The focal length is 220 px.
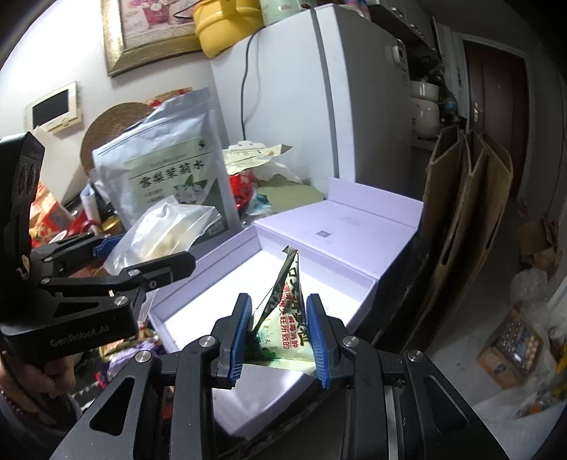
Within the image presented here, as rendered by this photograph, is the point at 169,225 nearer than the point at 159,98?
Yes

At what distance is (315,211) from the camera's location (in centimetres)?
41.6

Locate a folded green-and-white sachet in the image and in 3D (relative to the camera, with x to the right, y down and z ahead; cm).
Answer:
(287, 305), at (0.4, 3.2, 10.6)

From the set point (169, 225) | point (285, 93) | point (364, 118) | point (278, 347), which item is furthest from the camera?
point (285, 93)

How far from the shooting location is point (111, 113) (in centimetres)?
35.2

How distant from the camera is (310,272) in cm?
31.4

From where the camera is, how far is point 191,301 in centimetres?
31.6

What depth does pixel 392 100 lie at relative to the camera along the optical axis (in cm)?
45.1

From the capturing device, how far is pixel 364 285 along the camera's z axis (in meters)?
0.244

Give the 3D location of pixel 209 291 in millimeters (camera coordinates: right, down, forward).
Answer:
(-111, 80, 329)

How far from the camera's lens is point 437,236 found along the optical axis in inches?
18.63

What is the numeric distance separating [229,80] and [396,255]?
657 mm

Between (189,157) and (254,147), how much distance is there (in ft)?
0.939

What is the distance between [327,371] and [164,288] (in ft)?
0.918

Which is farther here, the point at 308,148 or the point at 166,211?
the point at 308,148

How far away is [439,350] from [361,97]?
1.077 metres

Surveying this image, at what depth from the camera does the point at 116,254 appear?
0.454ft

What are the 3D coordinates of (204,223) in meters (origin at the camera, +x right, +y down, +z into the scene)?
(-0.051, -0.013, 0.145)

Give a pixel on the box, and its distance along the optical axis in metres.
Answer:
(368, 282), 0.238 metres
